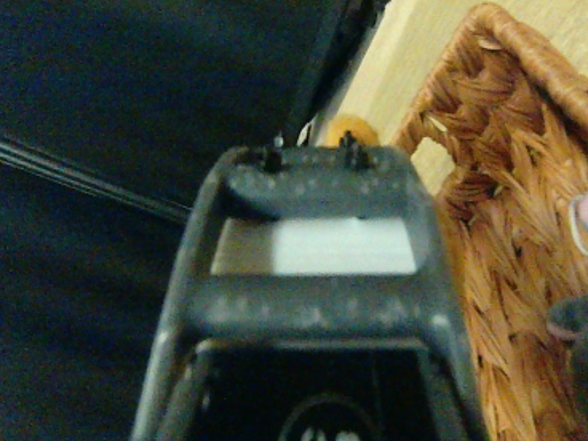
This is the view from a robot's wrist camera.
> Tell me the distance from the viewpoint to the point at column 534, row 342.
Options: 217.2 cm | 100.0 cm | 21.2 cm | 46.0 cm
21.2 cm
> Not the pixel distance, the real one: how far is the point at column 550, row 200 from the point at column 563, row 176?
1.3 cm.
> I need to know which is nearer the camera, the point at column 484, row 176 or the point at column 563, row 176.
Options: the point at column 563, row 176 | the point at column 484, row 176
the point at column 563, row 176
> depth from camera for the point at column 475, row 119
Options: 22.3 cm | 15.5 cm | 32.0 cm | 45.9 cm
22.3 cm
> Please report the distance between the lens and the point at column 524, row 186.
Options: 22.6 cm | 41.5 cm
22.6 cm
